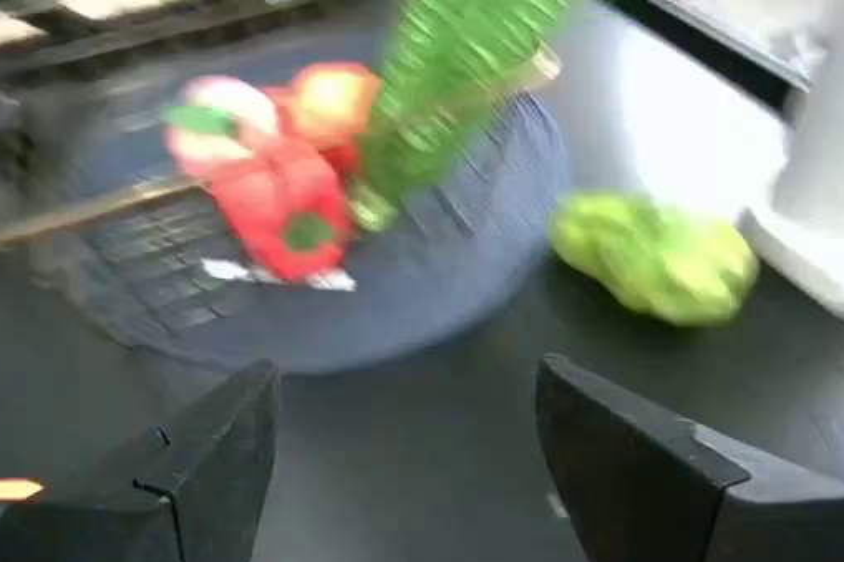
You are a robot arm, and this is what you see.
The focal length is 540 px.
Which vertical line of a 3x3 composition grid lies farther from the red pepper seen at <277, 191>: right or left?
right
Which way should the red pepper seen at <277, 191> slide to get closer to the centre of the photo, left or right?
right
